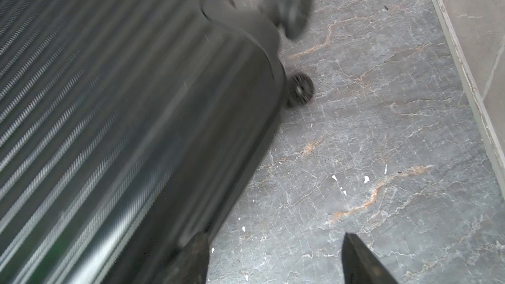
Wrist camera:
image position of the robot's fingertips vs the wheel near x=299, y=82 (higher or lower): lower
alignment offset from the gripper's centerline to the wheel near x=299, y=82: 1.3 inches right, 1.7 inches down
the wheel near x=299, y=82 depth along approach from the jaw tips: 12.6 inches
